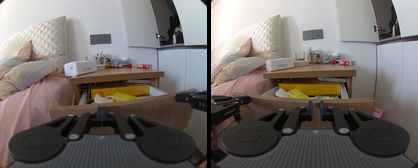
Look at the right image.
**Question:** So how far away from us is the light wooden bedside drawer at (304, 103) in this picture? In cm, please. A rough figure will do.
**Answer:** About 15 cm from the camera.

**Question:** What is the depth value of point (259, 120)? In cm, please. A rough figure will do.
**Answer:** It's about 6 cm away.

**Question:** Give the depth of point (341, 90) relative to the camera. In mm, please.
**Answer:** It's roughly 377 mm from the lens.

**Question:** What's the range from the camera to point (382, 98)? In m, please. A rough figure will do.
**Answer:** Around 0.61 m.

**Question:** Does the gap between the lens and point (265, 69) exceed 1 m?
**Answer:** no

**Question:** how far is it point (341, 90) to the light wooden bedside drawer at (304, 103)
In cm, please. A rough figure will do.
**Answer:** Around 25 cm.

